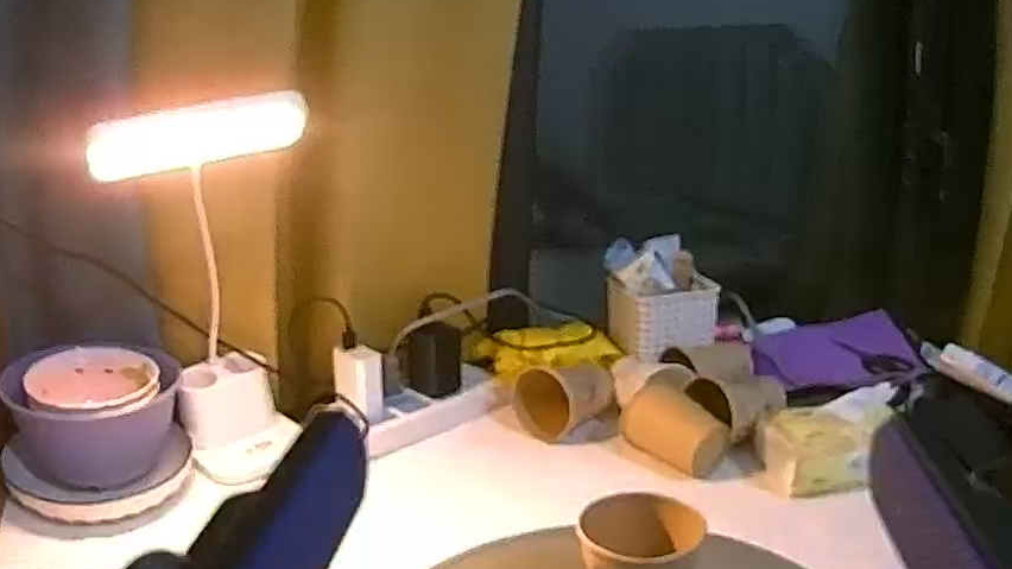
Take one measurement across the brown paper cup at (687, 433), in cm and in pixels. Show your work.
Physical span: about 9.4 cm
Endpoints: (630, 401), (722, 453)
Span in pixels = sqrt((722 - 630)^2 + (453 - 401)^2) = 106 px
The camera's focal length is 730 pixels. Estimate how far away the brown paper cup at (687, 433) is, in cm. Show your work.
Depth = focal length * physical span / span in pixels = 730 * 9.4 / 106 = 64.7 cm
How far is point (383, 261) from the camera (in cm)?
67.0
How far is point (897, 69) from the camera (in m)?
1.276
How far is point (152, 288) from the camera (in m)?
0.543
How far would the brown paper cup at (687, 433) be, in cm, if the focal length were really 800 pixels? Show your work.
Depth = focal length * physical span / span in pixels = 800 * 9.4 / 106 = 70.9 cm
